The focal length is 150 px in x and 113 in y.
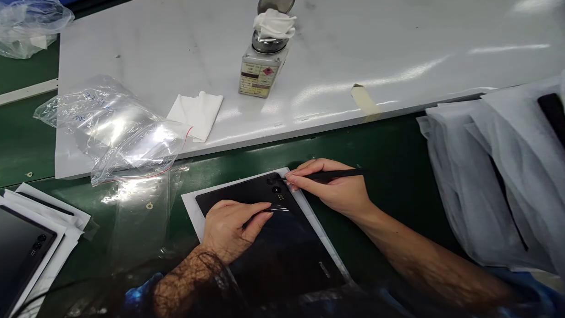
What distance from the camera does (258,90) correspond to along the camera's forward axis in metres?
0.24

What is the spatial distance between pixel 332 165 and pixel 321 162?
0.52 inches

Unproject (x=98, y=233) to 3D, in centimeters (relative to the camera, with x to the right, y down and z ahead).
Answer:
(-32.7, 19.4, 16.2)

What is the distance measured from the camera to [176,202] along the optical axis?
0.21 meters

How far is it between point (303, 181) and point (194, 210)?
18.8cm

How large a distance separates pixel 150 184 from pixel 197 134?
158 millimetres

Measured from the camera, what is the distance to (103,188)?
17.1 cm

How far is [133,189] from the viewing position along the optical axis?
0.19 meters

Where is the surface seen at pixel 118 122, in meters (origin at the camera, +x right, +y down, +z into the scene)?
(-0.261, -0.084, 0.157)

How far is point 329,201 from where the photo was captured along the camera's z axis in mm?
234

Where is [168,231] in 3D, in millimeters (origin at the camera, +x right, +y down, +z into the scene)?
(-190, 176, 205)

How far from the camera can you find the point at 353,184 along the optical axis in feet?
0.79

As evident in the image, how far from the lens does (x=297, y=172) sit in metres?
0.24

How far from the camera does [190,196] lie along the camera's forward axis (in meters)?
0.22

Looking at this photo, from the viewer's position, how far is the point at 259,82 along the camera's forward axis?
21.8cm

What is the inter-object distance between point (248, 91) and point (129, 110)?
20.9cm
